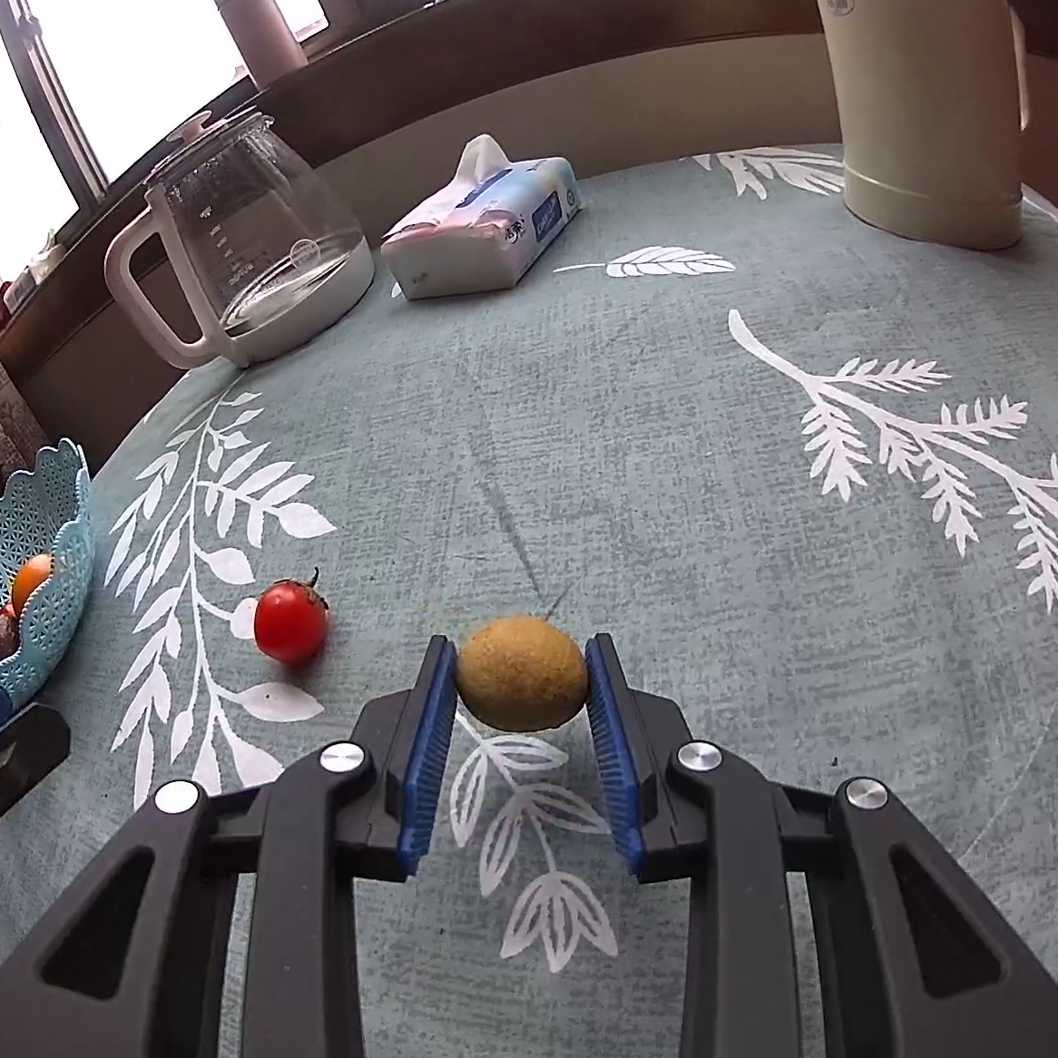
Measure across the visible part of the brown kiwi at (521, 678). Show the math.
Actual size ≈ 2.5 cm
Edge pixels: (521, 615), (521, 733)
Size in pixels = 733 - 615 = 118 px
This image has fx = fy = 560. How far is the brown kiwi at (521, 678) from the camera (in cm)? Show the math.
Depth = focal length * actual size / size in pixels = 560 * 2.5 / 118 = 11.9 cm
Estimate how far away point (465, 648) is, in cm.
11.6
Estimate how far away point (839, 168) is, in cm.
31.3
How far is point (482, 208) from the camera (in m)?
0.306
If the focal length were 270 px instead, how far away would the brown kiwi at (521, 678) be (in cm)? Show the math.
Depth = focal length * actual size / size in pixels = 270 * 2.5 / 118 = 5.7 cm
